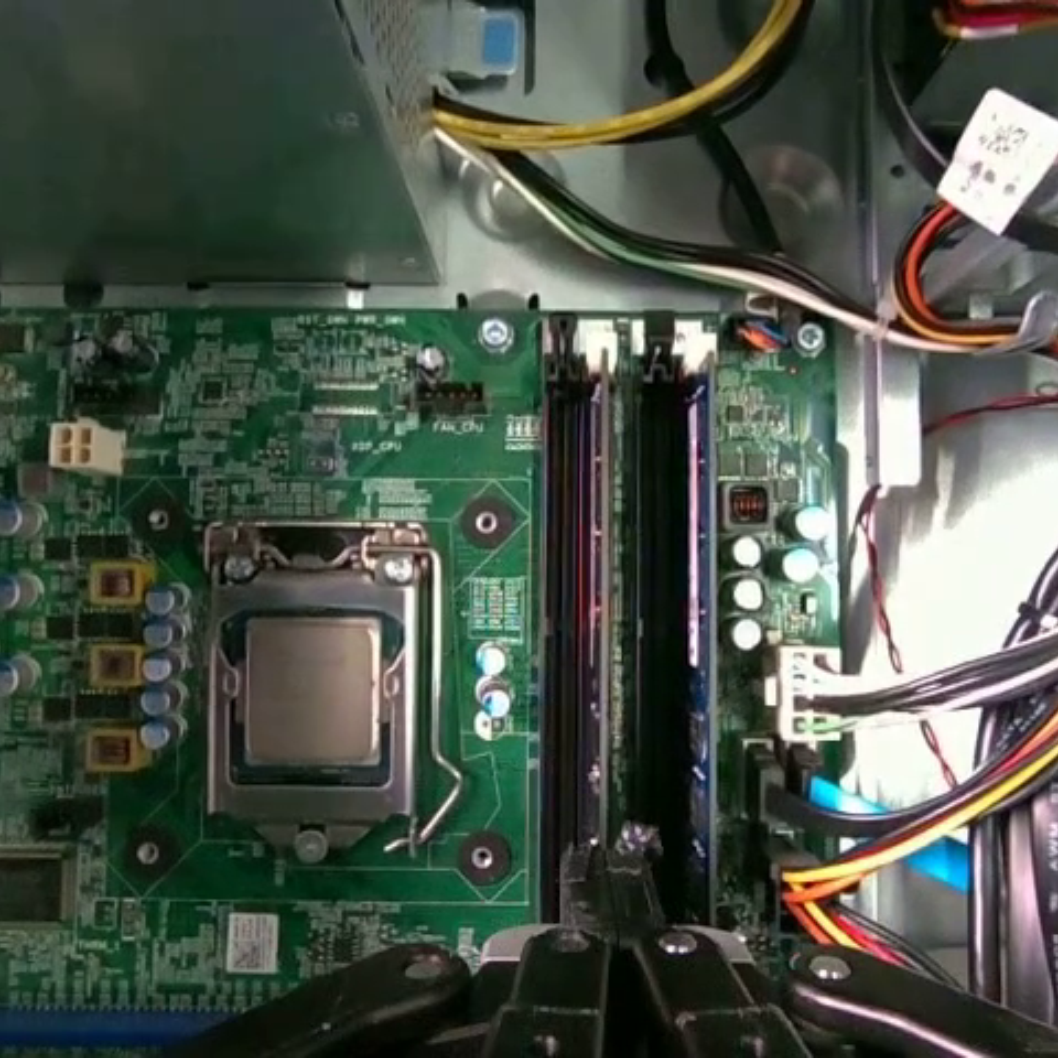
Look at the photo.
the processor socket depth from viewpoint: 192 millimetres
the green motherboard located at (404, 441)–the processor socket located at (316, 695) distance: 60 millimetres
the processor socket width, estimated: 31 millimetres
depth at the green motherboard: 202 millimetres
